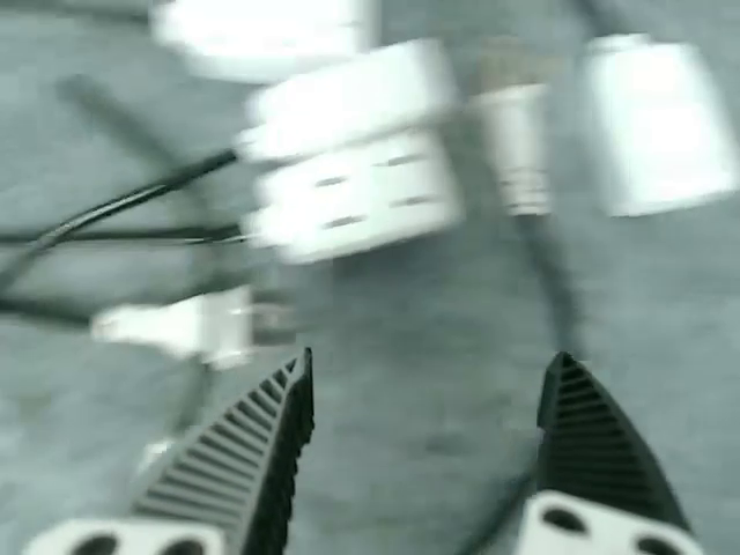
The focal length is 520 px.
the surface at (701, 294) or the surface at (622, 479) farther away - the surface at (701, 294)
the surface at (682, 252)-the surface at (544, 528) closer to camera - the surface at (544, 528)
the surface at (230, 528) vs the surface at (702, 443) nearer - the surface at (230, 528)
the surface at (701, 527) distance from lens - 0.16 metres
line length the surface at (230, 528) to the surface at (701, 527) - 0.16 metres
